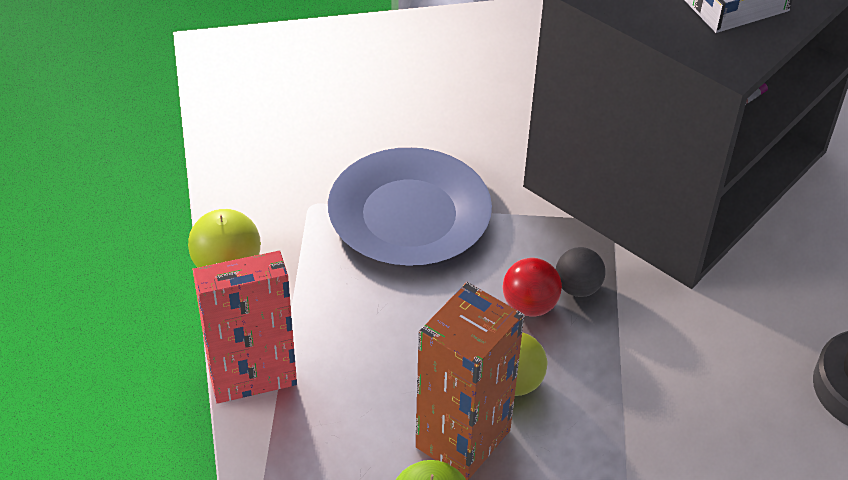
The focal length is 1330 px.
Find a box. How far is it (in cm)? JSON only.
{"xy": [247, 325], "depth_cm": 134.8}
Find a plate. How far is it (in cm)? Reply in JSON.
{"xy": [409, 206], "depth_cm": 162.7}
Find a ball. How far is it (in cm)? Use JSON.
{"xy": [581, 271], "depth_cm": 149.9}
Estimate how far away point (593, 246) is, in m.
1.594
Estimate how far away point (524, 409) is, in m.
1.431
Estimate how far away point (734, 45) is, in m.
1.385
